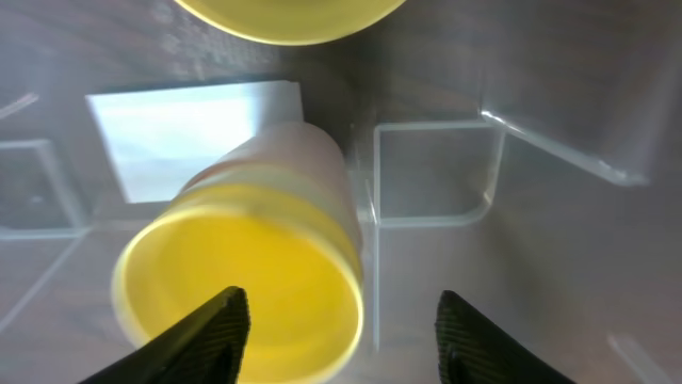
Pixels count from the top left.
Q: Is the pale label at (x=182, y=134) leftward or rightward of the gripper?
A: For the pale label at (x=182, y=134), it's left.
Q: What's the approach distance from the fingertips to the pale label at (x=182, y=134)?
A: Something like 13.5 centimetres.
